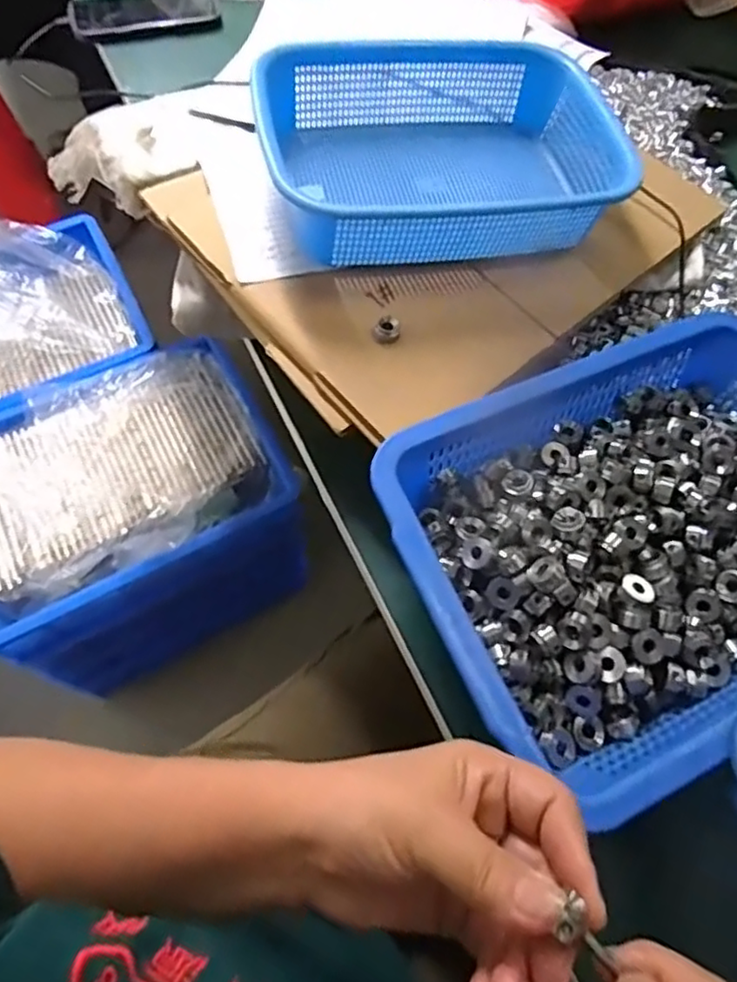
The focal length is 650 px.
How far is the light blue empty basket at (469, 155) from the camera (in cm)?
53.5
